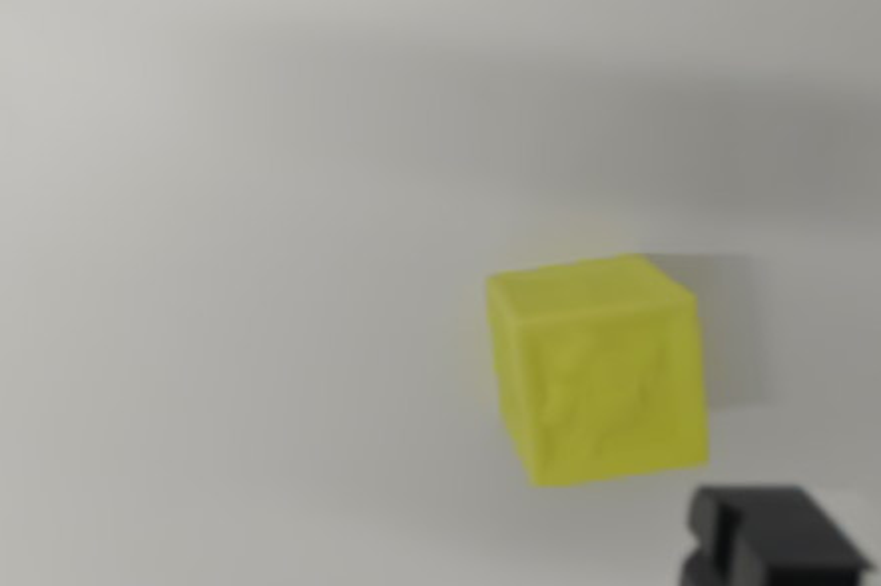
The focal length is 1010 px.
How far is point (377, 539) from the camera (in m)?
0.374
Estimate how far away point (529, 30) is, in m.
0.330
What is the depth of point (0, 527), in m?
0.375
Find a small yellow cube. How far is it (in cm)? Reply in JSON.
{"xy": [598, 365], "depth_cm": 30.6}
